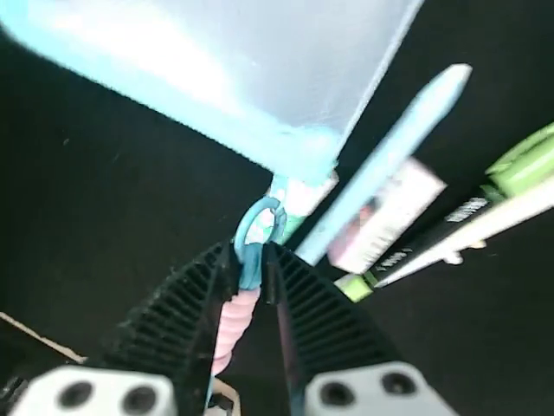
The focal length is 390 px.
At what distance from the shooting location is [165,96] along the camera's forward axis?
176 millimetres

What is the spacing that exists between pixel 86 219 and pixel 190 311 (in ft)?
0.463

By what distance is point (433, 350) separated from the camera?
9.62 inches

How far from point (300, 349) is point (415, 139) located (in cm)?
12.1

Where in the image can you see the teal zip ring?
(260, 227)

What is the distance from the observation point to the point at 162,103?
17.8 cm

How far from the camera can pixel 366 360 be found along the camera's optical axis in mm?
85

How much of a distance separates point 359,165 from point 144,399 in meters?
0.141

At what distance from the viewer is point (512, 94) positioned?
0.165 m

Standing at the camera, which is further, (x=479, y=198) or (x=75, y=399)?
(x=479, y=198)

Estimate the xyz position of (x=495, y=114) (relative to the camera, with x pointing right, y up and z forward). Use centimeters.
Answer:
(9.6, 3.8, 17.0)

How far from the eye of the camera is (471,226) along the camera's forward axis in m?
0.186

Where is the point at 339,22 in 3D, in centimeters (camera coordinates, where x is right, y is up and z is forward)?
(2.7, 7.2, 15.6)

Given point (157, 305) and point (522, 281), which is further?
point (522, 281)

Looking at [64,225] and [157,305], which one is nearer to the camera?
[157,305]

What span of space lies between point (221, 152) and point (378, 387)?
0.134m

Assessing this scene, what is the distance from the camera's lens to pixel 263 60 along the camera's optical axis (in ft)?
0.544

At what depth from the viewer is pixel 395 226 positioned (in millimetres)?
190
